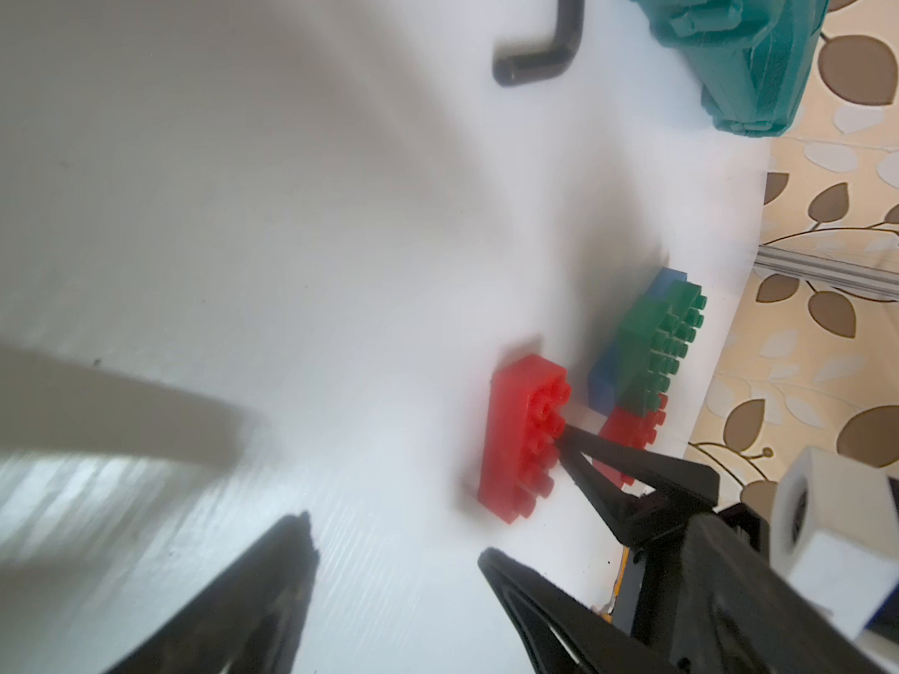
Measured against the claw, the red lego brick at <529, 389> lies right.
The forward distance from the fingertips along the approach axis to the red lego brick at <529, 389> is 7.5 centimetres.
